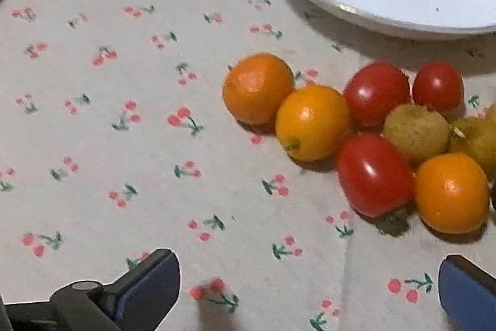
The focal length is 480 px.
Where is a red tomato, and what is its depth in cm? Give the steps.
Pixel: (378, 87)
Edges: (357, 72), (389, 111)
Apparent size = √((389 - 357)² + (111 - 72)²) = 50 px
Actual size ≈ 2.4 cm
Distance from the camera = focal length × actual size / apparent size = 480 × 2.4 / 50 = 23.0 cm
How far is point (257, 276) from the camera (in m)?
0.190
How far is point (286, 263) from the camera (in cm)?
19.5
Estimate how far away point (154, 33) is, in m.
0.264
